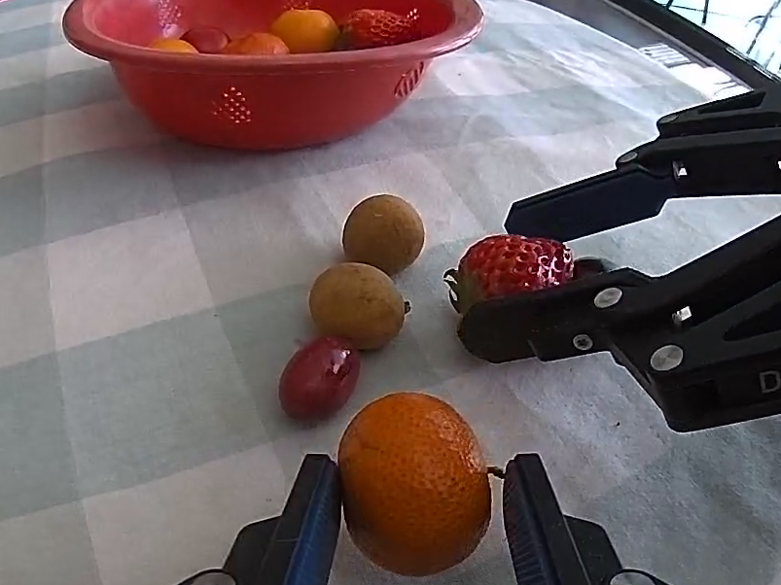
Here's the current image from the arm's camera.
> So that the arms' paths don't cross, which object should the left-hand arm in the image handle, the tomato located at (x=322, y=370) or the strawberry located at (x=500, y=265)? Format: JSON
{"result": "the tomato"}
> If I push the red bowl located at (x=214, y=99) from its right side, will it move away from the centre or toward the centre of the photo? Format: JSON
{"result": "away from the centre"}
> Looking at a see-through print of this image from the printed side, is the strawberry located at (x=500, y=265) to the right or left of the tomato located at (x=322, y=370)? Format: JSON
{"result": "right"}
